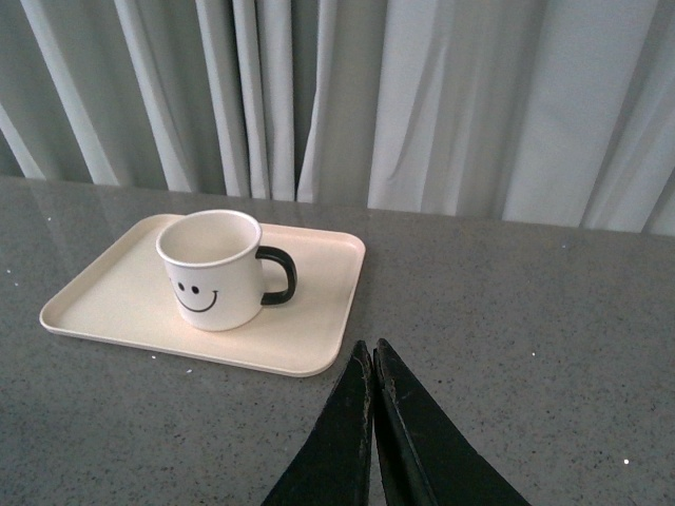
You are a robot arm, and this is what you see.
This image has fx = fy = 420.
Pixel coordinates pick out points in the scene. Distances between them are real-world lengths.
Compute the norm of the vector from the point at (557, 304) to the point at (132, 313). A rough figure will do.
About 448mm
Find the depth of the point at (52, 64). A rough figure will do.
About 565mm
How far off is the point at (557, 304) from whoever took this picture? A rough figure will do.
About 447mm
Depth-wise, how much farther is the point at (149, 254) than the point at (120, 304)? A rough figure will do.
About 78mm
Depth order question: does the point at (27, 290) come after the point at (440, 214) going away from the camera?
Nope
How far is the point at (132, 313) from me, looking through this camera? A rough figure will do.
About 432mm
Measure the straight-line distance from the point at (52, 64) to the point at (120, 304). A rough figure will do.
About 370mm
